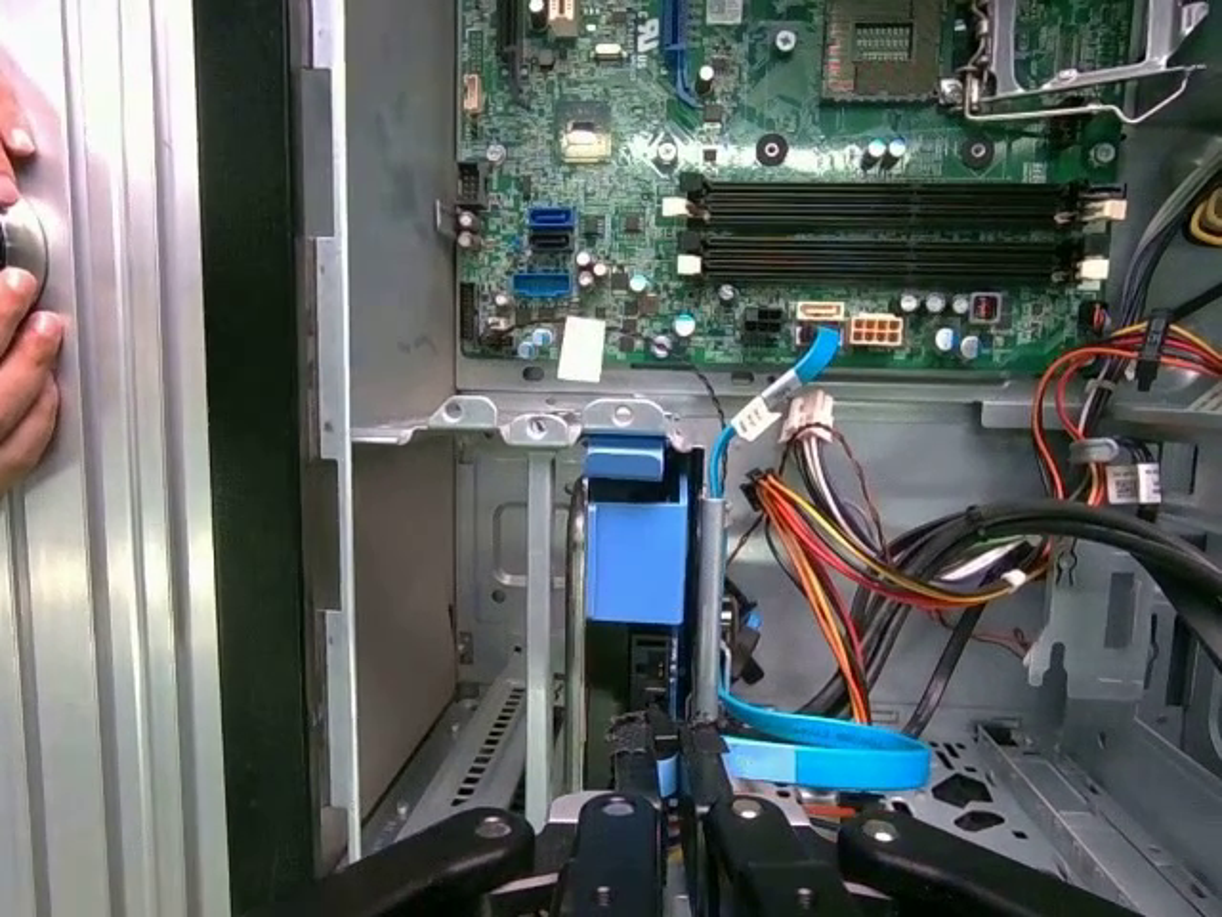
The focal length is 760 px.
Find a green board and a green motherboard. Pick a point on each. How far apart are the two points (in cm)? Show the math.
Green board: pixel (770, 90), depth ~ 28.5 cm
Green motherboard: pixel (715, 176), depth ~ 29.0 cm
Offset across the image ~ 3.7 cm
Depth offset = 29.0 - 28.5 = 0.5 cm
Straight-line distance = sqrt(offset across the image**2 + depth offset**2) = sqrt(3.7**2 + 0.5**2) = 3.7 cm
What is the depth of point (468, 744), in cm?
26.5
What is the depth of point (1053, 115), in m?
0.267
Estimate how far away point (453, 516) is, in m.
0.323
